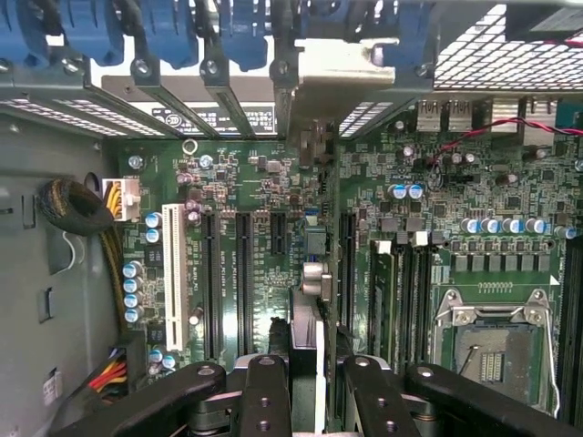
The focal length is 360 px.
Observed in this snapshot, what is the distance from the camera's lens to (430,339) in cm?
22.5

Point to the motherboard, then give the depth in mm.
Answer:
(263,182), 215 mm

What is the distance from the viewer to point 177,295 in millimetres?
208

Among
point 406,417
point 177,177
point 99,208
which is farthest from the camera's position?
point 177,177

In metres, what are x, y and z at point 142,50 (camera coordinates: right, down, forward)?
(-0.042, -0.049, 0.100)

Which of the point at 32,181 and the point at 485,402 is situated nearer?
the point at 485,402

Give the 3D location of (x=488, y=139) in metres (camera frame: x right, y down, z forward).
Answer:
(0.117, -0.049, 0.210)

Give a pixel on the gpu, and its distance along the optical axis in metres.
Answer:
(307, 328), 0.127 metres

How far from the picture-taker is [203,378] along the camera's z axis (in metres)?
0.096

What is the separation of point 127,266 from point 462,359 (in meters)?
0.215

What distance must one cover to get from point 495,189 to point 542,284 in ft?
0.225

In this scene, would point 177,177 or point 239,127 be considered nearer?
point 239,127

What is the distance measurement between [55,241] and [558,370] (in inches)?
11.88

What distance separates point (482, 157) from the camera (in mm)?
216

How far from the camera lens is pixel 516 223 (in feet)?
0.695

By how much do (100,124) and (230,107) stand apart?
6.7 cm

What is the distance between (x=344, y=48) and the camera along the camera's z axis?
0.094 m

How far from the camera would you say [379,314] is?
0.214 meters

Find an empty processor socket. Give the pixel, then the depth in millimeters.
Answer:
(493, 350), 225 millimeters

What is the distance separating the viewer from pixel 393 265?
0.612ft
